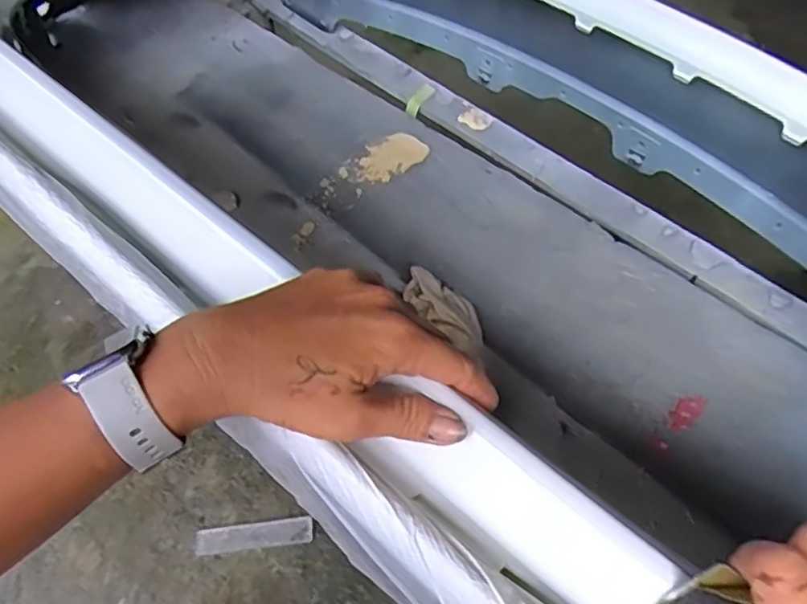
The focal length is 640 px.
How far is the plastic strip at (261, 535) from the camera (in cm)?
139.4
